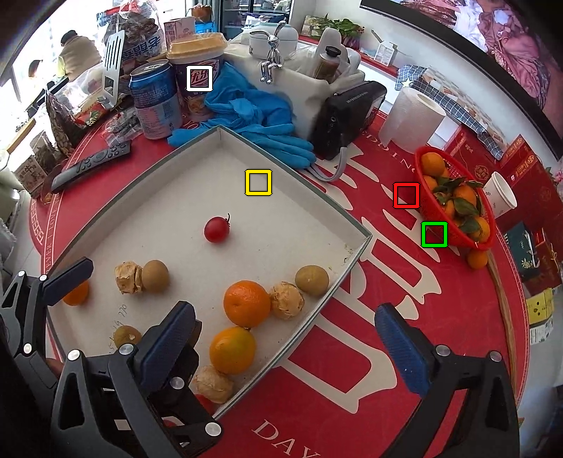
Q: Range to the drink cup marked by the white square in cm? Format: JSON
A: {"result_cm": 20.3}
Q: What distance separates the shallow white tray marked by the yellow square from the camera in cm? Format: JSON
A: {"result_cm": 22.5}
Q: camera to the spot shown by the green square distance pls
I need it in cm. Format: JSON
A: {"result_cm": 23.5}
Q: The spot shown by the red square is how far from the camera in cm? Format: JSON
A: {"result_cm": 25.6}
